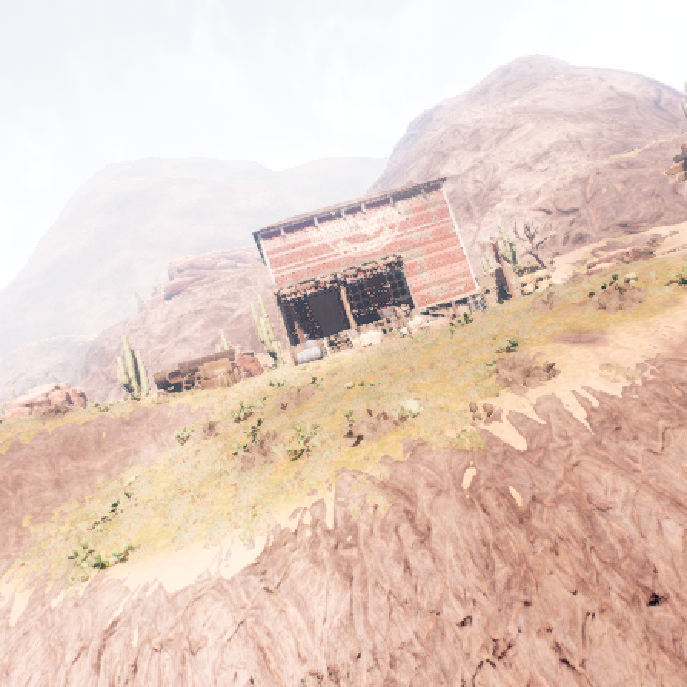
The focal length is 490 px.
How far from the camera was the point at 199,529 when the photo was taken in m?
10.7

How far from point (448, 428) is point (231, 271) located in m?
61.0

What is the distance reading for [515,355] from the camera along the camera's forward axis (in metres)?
11.2

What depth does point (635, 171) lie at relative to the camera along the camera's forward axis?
1340 inches

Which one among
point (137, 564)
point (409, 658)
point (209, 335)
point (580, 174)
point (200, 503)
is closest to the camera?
point (409, 658)

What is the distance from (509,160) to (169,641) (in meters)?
52.5

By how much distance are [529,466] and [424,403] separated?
3.10 meters

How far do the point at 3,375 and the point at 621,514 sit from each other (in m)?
83.9

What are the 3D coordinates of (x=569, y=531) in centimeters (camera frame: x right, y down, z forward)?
(349, 285, 790)

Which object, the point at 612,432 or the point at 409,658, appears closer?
the point at 409,658

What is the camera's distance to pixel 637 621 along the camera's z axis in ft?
23.3

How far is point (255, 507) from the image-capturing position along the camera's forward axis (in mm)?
10382

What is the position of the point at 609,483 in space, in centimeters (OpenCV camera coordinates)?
(429, 221, 818)

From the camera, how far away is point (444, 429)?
10199mm

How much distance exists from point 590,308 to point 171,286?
193 ft

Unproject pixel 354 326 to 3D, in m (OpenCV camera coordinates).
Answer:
(0.50, -0.88, 22.97)

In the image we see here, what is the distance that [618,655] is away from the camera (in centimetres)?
700

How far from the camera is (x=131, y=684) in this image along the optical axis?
27.2 ft

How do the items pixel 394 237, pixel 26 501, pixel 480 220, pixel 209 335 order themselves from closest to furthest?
pixel 26 501
pixel 394 237
pixel 480 220
pixel 209 335

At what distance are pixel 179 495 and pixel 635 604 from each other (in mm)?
9566

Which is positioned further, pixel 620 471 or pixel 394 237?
pixel 394 237

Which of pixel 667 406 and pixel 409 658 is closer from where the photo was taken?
pixel 409 658

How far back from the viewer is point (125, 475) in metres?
15.4
